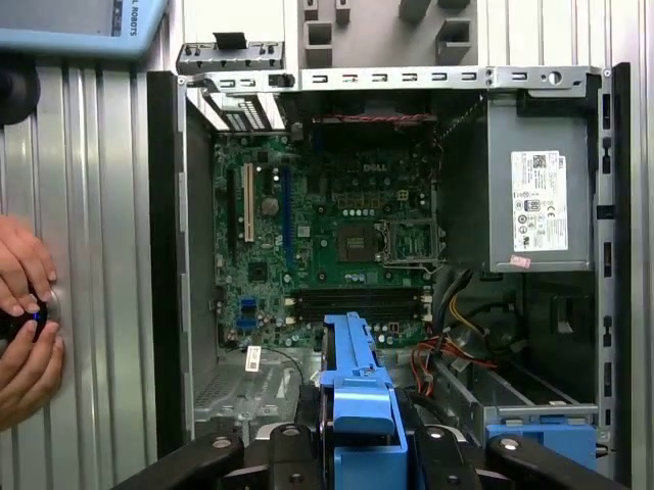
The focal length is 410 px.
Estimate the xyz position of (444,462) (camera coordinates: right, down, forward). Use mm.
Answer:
(27, 50, 94)

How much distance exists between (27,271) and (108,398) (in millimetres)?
173

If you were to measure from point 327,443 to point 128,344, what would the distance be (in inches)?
17.03

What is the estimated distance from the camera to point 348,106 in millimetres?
313

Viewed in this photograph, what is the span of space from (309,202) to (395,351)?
197mm

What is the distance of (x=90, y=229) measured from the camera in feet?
1.546

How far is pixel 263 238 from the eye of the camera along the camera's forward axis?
1.482 ft

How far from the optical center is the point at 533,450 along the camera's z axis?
0.333 feet

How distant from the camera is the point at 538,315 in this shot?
0.432 m

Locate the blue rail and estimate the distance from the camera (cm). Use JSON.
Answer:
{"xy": [358, 394], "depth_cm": 12.0}

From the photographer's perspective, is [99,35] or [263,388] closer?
[263,388]

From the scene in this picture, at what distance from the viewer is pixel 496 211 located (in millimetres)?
312

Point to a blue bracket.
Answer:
[541, 439]

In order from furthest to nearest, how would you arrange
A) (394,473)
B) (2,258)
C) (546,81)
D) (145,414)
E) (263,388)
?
(145,414) > (2,258) > (263,388) > (546,81) > (394,473)

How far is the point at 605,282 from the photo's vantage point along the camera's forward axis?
0.995 feet

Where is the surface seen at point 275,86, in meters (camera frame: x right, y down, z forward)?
(-0.038, -0.121, 0.296)

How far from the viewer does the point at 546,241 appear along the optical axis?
312mm

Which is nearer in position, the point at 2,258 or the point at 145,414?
the point at 2,258

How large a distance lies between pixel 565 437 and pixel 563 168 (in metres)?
0.205
